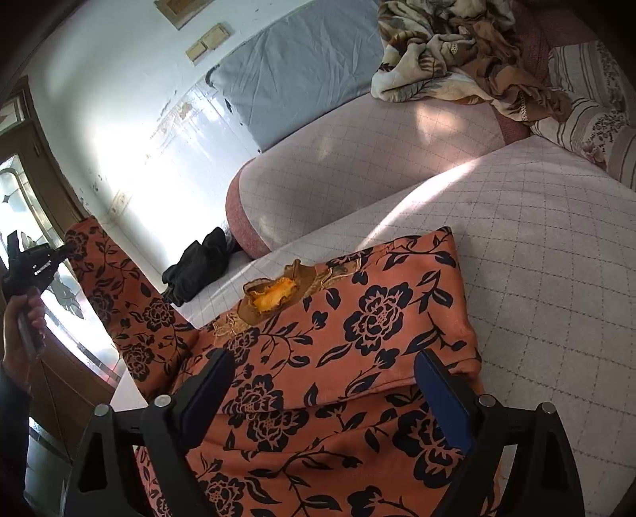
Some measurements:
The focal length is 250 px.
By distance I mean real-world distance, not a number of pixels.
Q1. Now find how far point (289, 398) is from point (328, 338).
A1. The vector from point (328, 338) to point (289, 398) has a length of 0.074 m.

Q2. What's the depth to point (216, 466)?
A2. The depth at point (216, 466) is 0.173 m.

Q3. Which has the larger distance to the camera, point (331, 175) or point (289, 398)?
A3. Of point (331, 175) and point (289, 398), the camera is farther from point (331, 175).

